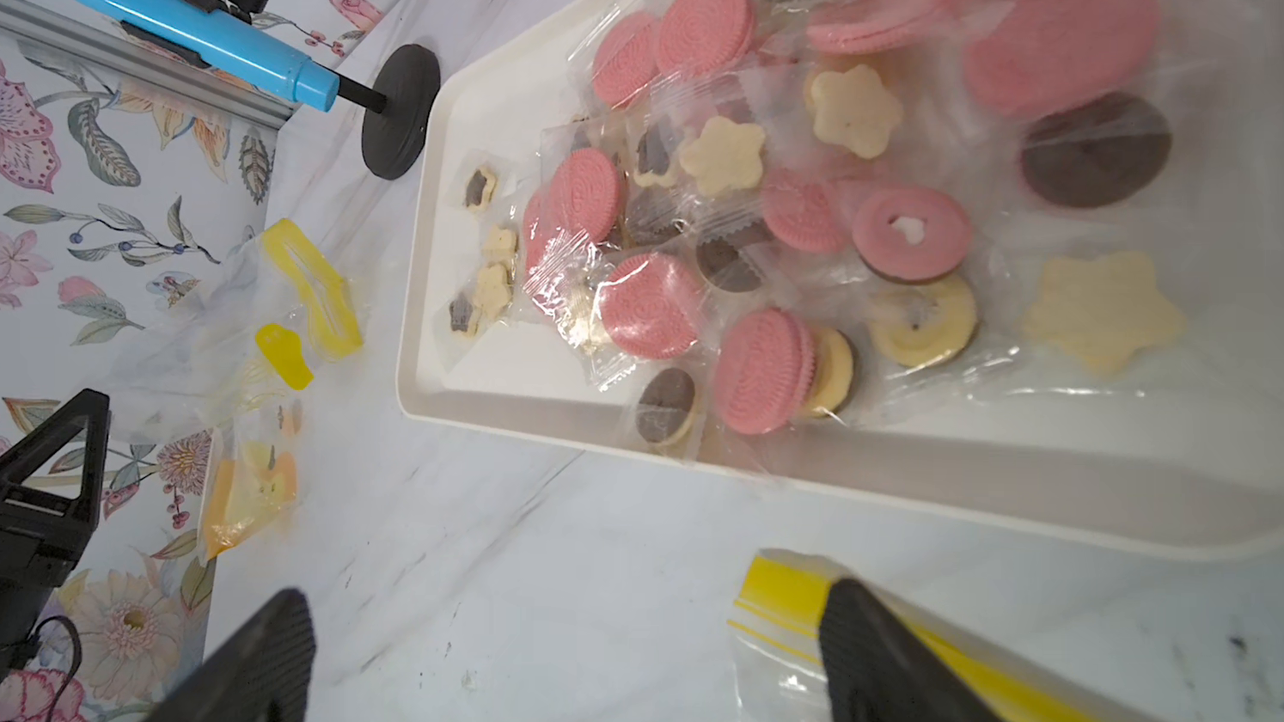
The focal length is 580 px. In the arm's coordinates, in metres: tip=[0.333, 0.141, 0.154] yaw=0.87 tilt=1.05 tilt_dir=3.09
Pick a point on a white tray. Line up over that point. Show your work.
White tray: pixel (1170, 473)
Spot straight below the gripper: (876, 569)
Gap right in the picture ≈ 0.073 m
Gap up in the picture ≈ 0.026 m
Picture right, in the arm's axes = (cos(yaw), sin(yaw)) = (cos(0.87), sin(0.87)) = (0.645, 0.764)
Picture up, in the arm's axes = (-sin(yaw), cos(yaw)) = (-0.764, 0.645)
Move = gap right · picture right + gap up · picture up = 0.073 · (0.645, 0.764) + 0.026 · (-0.764, 0.645) = (0.027, 0.073) m
Target = tip + move = (0.333, 0.141) + (0.027, 0.073) = (0.360, 0.214) m
Distance to move = √(0.027² + 0.073²) = 0.078 m
Lined up already (within 0.02 m)? 0.078 ≥ 0.02, so no
